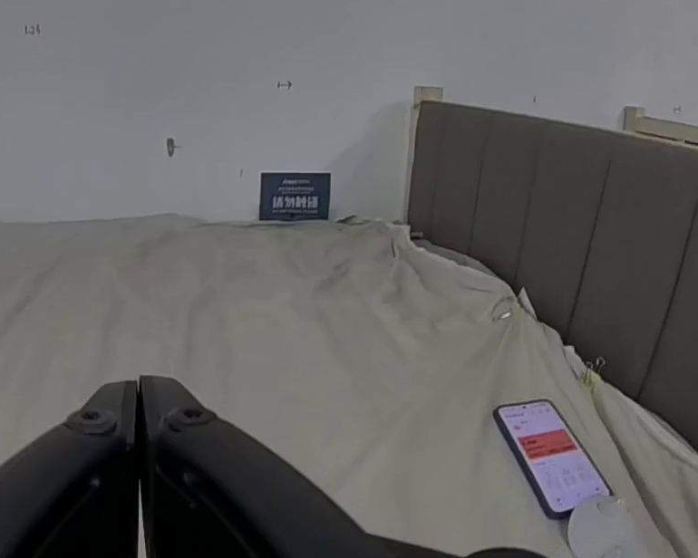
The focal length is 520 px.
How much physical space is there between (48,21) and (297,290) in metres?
0.837

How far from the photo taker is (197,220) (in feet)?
3.794

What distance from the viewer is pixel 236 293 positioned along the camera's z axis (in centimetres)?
81.8

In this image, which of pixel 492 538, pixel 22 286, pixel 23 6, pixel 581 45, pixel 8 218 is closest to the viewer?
pixel 492 538

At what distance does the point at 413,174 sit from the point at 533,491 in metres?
0.861

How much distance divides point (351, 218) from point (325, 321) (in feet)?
1.799

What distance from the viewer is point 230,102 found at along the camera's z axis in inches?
44.95

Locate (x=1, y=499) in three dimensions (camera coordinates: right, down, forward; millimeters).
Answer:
(-45, 35, 58)

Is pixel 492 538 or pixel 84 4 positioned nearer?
pixel 492 538

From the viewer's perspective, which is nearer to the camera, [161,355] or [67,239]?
[161,355]

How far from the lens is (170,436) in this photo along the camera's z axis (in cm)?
8.3

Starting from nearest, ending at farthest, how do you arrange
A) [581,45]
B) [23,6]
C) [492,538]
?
1. [492,538]
2. [23,6]
3. [581,45]

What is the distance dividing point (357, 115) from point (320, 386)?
831 mm

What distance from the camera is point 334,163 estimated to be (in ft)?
4.206

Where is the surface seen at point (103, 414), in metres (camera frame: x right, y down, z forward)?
(-0.043, 0.027, 0.088)

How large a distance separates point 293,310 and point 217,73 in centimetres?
64.8

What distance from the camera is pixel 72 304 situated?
0.688 meters

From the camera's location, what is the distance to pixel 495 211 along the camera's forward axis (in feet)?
2.954

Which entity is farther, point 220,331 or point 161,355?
point 220,331

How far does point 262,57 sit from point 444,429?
931 mm

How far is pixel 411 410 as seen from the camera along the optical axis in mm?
589

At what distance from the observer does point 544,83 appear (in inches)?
55.29

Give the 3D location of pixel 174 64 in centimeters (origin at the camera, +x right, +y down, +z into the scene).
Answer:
(-38.5, -49.2, 106.4)
